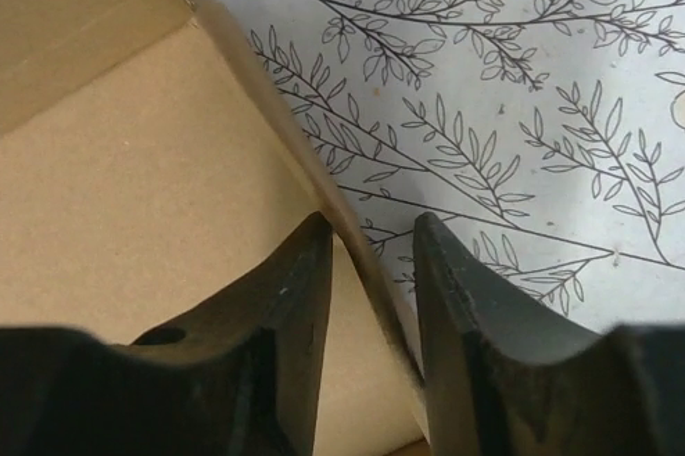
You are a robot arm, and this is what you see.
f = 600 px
Query: Is the gap between the fingertips and the plain brown cardboard paper box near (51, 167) smaller than 16 centimeters?
A: Yes
B: No
Result: A
